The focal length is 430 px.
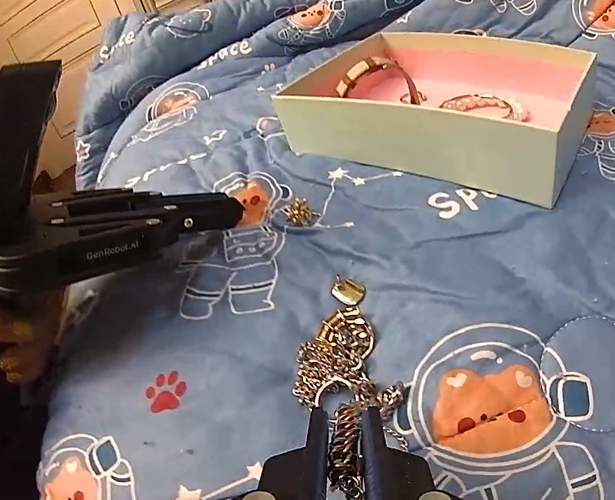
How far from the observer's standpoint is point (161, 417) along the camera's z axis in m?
0.172

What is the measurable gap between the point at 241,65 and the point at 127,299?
0.341 meters

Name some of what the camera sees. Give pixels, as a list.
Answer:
- silver chain necklace (342, 347)

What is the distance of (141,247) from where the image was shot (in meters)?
0.186

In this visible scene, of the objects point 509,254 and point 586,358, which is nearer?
point 586,358

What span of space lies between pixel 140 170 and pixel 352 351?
27.5cm

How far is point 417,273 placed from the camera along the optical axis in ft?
0.652

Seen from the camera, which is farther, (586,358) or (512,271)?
(512,271)

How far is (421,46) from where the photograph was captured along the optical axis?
345mm

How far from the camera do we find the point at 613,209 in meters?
0.194

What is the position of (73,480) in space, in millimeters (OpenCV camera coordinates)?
(-115, 104, 159)

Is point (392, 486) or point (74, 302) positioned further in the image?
point (74, 302)

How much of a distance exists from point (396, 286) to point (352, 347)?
0.038 m

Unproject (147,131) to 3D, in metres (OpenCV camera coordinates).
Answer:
(-0.170, -0.129, 0.419)

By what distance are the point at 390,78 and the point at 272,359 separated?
31.4cm

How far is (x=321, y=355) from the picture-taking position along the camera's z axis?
18.1 cm

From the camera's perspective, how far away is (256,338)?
0.195 m

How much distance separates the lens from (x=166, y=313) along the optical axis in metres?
0.221
